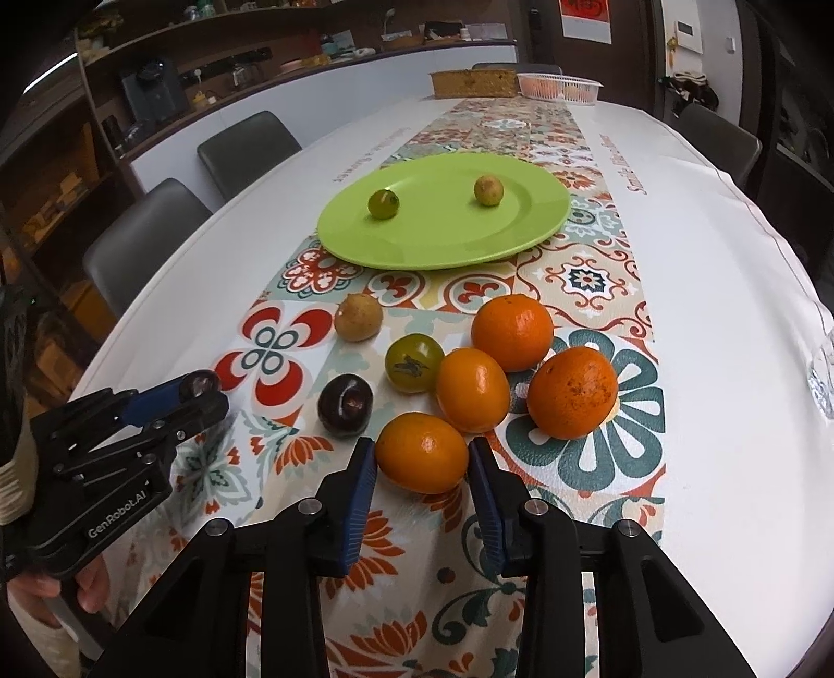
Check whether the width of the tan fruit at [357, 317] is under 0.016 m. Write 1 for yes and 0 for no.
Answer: 0
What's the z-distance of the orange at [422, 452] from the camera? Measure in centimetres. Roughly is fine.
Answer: About 11 cm
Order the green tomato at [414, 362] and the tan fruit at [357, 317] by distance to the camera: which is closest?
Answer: The green tomato
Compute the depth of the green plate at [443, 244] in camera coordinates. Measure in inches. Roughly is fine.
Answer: About 9 in
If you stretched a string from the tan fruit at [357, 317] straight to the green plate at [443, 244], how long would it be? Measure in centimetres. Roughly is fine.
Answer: About 9 cm
